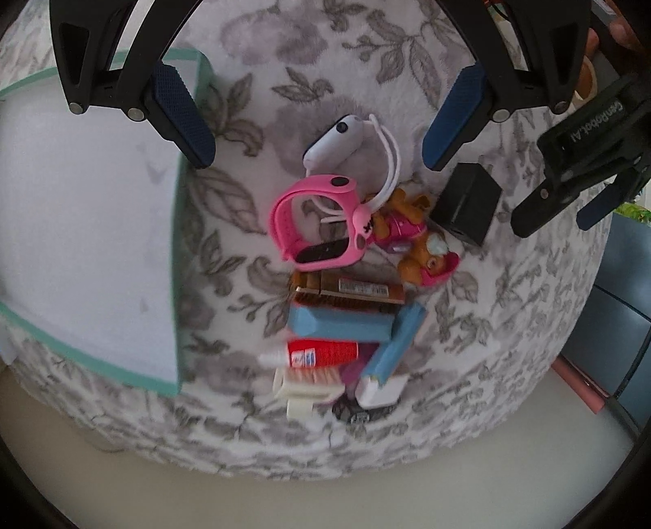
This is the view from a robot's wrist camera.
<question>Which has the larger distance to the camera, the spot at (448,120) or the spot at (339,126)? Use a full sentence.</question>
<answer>Between the spot at (339,126) and the spot at (448,120), the one that lies farther from the camera is the spot at (339,126).</answer>
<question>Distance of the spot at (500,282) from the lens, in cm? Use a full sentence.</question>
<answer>The spot at (500,282) lies at roughly 21.9cm from the camera.</answer>
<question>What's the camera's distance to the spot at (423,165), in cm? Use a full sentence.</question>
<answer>The z-distance from the camera to the spot at (423,165) is 16.2cm.</answer>
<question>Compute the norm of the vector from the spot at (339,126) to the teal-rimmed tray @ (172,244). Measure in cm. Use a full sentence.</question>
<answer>Measured in 3D, the distance from the spot at (339,126) to the teal-rimmed tray @ (172,244) is 10.6cm.</answer>
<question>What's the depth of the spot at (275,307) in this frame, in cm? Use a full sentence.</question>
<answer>The spot at (275,307) is at a depth of 17.3cm.</answer>
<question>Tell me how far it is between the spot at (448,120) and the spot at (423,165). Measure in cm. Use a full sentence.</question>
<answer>The distance of the spot at (448,120) from the spot at (423,165) is about 9.1cm.</answer>
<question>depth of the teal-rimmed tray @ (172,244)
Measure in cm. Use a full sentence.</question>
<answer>The picture puts the teal-rimmed tray @ (172,244) at a depth of 11.6cm.</answer>
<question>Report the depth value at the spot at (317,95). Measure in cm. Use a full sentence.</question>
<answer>The spot at (317,95) is at a depth of 13.5cm.</answer>
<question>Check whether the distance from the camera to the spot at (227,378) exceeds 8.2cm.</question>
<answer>yes</answer>
